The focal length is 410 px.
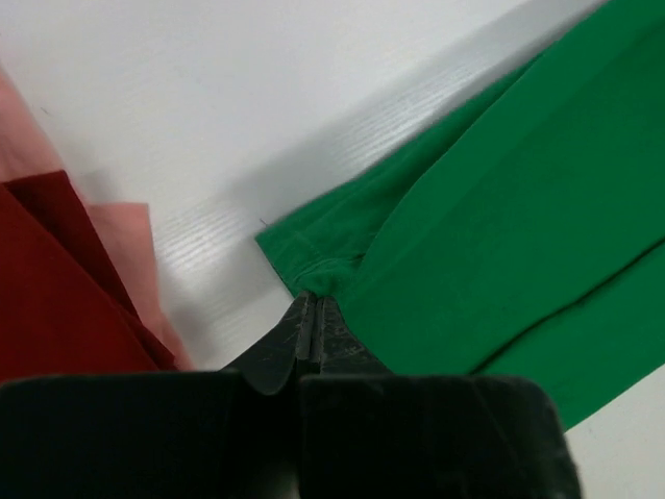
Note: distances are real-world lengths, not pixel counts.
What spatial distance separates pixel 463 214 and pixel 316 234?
0.336 feet

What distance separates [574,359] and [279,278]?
231 mm

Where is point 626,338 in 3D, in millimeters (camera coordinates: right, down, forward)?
(229, 69, 311)

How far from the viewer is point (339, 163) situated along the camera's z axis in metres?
0.262

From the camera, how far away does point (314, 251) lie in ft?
0.841

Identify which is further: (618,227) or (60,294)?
(618,227)

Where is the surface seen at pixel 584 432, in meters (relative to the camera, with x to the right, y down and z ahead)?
(0.200, 0.146, 0.318)

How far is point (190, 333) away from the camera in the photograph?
0.839ft

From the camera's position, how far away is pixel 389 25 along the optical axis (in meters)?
0.258

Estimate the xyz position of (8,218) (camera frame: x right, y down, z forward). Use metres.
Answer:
(-0.136, -0.013, 0.171)

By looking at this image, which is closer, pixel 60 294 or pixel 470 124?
pixel 60 294

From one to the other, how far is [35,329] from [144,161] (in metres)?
0.109

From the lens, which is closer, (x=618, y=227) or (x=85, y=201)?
(x=85, y=201)

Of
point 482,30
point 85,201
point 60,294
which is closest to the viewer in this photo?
point 60,294

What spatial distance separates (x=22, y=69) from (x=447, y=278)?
0.927 ft

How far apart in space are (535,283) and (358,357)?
0.251 meters

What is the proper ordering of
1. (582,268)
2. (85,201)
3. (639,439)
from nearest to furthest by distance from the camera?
(85,201)
(582,268)
(639,439)

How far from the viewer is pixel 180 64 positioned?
23.9cm

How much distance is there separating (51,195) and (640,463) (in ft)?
1.510

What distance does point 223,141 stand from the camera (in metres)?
0.248

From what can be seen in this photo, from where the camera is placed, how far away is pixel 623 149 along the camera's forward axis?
293mm

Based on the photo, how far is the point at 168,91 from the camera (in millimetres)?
240

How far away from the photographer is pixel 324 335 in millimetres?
99
